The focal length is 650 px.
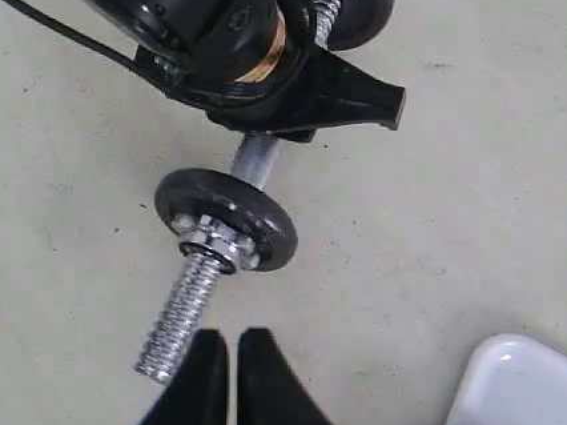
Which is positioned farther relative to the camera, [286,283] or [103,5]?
[286,283]

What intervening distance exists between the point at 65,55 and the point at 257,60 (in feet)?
0.797

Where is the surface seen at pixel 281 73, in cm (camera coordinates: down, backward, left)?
(-6.5, -30.5, 0.1)

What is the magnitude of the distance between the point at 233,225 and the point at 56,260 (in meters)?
0.160

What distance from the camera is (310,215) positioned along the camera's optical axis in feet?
1.525

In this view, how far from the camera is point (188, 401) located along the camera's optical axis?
8.9 centimetres

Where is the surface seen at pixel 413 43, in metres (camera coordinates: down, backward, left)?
(-0.135, -0.531, -0.103)

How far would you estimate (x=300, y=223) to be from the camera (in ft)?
1.514

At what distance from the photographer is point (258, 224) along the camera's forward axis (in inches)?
12.68

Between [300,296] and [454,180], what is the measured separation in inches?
5.85

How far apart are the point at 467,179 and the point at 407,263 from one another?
0.084 metres

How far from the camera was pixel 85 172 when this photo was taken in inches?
17.56

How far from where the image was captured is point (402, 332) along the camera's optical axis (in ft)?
1.471

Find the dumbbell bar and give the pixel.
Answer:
(180,320)

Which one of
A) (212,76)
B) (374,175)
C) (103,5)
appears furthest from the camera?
(374,175)

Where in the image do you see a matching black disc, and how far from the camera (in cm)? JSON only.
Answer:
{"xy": [224, 219], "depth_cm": 32.2}

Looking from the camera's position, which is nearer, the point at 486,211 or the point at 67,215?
the point at 67,215

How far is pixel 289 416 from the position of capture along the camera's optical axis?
8.6 centimetres

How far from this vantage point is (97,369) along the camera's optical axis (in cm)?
40.5
